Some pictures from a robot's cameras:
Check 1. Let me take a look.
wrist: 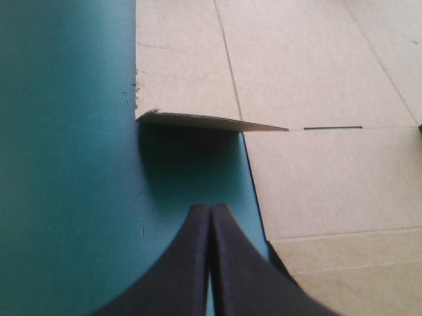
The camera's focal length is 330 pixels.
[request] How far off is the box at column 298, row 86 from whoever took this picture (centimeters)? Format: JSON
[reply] {"estimate_cm": 32.9}
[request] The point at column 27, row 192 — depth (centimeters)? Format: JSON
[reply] {"estimate_cm": 24.1}
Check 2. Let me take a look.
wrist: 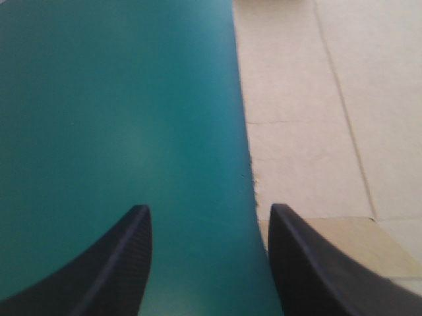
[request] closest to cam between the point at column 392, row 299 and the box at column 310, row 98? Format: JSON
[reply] {"estimate": "point at column 392, row 299"}
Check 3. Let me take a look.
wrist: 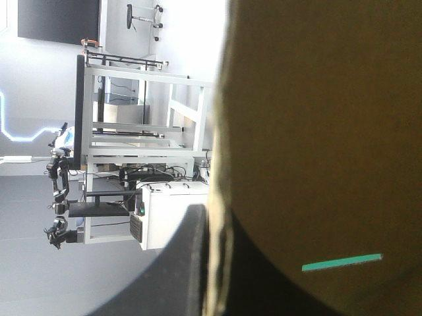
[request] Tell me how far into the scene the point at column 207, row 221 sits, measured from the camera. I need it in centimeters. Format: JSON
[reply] {"estimate_cm": 10.4}
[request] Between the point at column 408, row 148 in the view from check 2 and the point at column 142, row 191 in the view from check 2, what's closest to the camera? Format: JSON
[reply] {"estimate": "point at column 408, row 148 in the view from check 2"}
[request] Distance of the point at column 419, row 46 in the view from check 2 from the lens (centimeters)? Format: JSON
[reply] {"estimate_cm": 32.5}
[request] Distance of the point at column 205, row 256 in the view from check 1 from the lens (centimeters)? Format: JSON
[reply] {"estimate_cm": 8.8}
